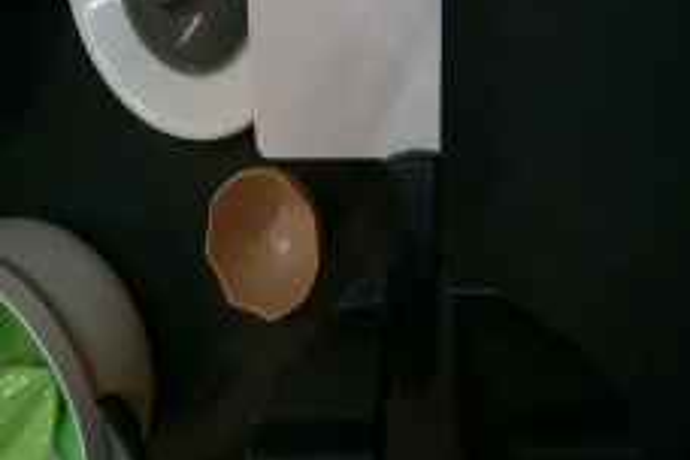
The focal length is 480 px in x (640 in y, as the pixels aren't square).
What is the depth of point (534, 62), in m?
0.183
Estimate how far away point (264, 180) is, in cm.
18.3
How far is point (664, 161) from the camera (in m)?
0.183
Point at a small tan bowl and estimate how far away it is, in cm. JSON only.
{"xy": [264, 222], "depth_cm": 19.2}
